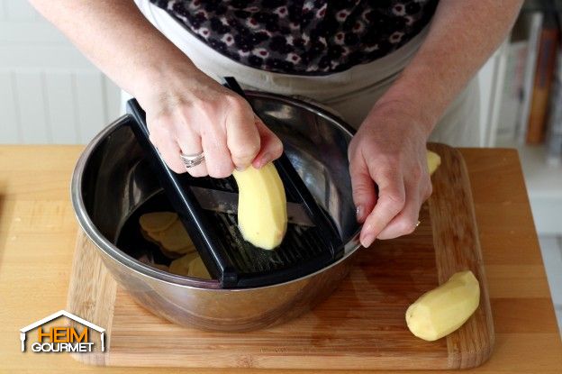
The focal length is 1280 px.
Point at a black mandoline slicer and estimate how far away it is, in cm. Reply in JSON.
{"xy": [226, 231], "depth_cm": 129.4}
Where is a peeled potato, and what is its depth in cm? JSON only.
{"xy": [261, 205], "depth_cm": 124.6}
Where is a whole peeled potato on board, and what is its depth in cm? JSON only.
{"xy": [444, 307], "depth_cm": 127.9}
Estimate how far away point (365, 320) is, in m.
1.299
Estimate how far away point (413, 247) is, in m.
1.382
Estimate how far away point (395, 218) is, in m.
1.256
